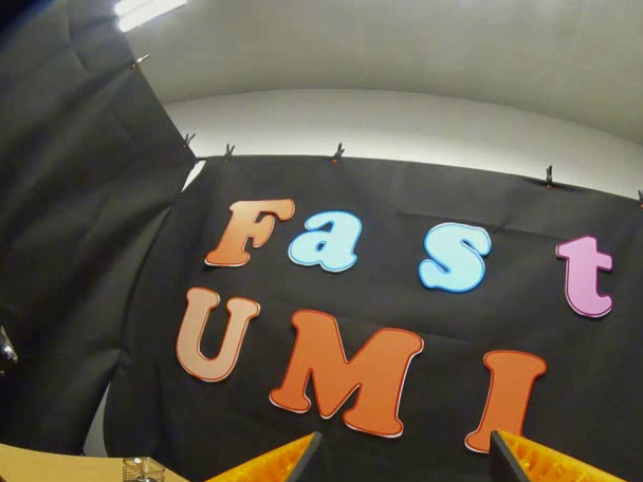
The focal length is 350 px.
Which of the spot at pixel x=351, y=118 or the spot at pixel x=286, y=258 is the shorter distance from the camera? I'd say the spot at pixel x=286, y=258.
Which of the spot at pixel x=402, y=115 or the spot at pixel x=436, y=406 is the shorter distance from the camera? I'd say the spot at pixel x=436, y=406.
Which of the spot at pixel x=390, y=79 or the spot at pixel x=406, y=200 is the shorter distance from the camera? I'd say the spot at pixel x=406, y=200.
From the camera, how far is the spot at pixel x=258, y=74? 8.8 feet, roughly.
